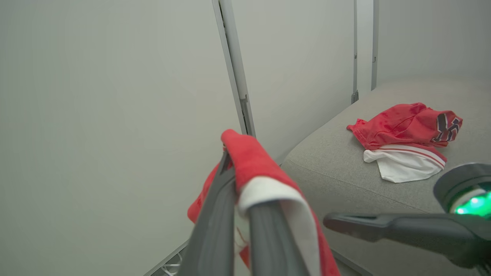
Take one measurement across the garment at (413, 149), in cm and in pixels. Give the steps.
Actual span ≈ 17.7 cm
Edge pixels: (397, 104), (424, 178)
Apparent span = sqrt((424 - 397)^2 + (178 - 104)^2) = 79 px
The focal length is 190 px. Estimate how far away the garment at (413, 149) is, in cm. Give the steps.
Depth = focal length * actual span / apparent span = 190 * 17.7 / 79 = 42.6 cm
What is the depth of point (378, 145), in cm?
43.6
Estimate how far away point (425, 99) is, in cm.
66.1
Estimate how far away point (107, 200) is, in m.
0.496
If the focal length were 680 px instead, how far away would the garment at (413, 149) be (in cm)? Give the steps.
Depth = focal length * actual span / apparent span = 680 * 17.7 / 79 = 152.4 cm
